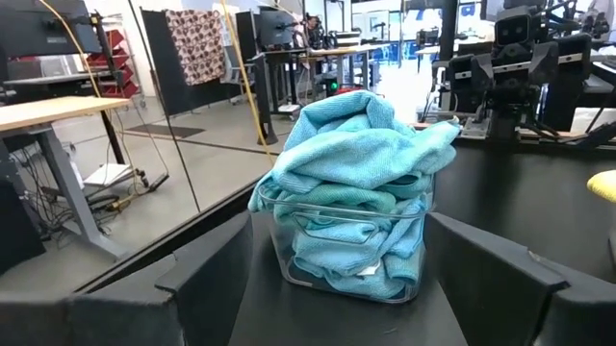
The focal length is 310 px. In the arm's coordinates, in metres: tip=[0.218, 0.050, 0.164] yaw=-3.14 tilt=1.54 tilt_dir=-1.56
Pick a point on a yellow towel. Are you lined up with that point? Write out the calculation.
Yellow towel: pixel (602, 183)
Spot straight below the gripper: below the image
Error right in the image: about 0.245 m
Error up in the image: about 0.161 m
Image right, in the arm's axes = (cos(yaw), sin(yaw)) = (cos(-3.14), sin(-3.14)) = (-1.000, -0.002)
Image up, in the arm's axes = (-sin(yaw), cos(yaw)) = (0.002, -1.000)
Move = error right * image right + error up * image up = 0.245 * (-1.000, -0.002) + 0.161 * (0.002, -1.000) = (-0.245, -0.161) m
New position = tip + move = (0.218, 0.050) + (-0.245, -0.161) = (-0.027, -0.111) m
Distance to move = sqrt((-0.245)^2 + (-0.161)^2) = 0.293 m
Lined up (within 0.02 m)? 0.293 >= 0.02, so no
